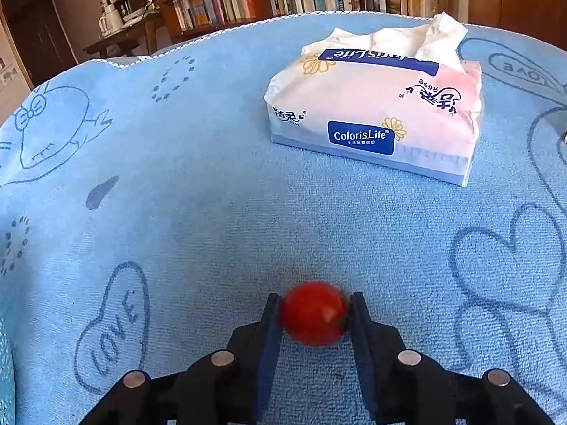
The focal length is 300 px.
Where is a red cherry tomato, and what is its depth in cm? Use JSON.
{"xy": [315, 313], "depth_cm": 10.7}
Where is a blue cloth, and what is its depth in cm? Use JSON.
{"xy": [203, 206], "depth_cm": 16.9}
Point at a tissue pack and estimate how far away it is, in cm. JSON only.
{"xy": [379, 110], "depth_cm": 14.3}
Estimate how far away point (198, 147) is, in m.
0.20
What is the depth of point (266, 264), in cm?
14.3
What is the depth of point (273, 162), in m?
0.18
